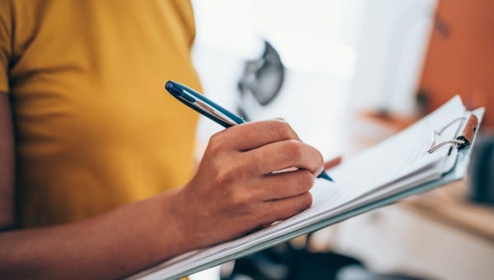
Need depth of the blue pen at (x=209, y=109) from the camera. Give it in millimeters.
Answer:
345 mm
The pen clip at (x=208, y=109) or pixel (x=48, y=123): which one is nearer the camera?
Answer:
the pen clip at (x=208, y=109)
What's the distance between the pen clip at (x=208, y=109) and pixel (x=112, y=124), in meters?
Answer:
0.120 m
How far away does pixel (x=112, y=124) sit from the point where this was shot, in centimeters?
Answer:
42.4 cm
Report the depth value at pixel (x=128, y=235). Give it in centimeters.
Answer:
38.9 cm
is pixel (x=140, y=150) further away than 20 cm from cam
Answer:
yes
